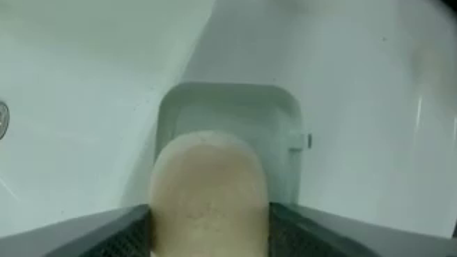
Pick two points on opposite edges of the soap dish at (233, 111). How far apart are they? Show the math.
Physical size ≈ 8.3 cm
Edges: (157, 114), (302, 150)
Size in the image = √((302 - 157)² + (150 - 114)²) = 149 px
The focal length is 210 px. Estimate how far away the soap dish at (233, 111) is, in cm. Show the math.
Depth = focal length × physical size / size in the image = 210 × 8.3 / 149 = 11.7 cm
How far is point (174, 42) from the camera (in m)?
0.13
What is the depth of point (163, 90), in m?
0.12
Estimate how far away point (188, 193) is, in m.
0.09
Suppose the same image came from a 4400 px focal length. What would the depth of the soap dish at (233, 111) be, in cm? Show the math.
Depth = focal length × physical size / size in the image = 4400 × 8.3 / 149 = 245.1 cm
